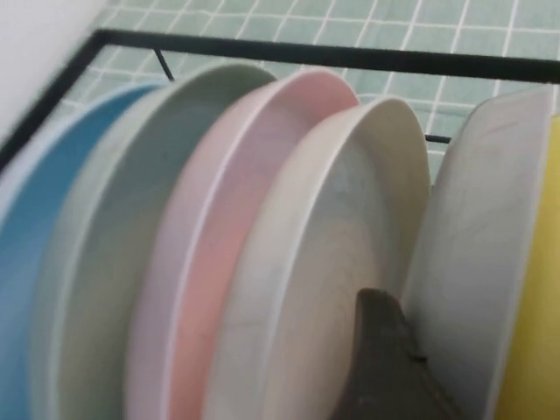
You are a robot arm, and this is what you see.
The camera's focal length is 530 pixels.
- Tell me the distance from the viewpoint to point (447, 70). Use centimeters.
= 24.7
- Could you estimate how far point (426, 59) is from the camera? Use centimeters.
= 24.8
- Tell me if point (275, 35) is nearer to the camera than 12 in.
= Nope
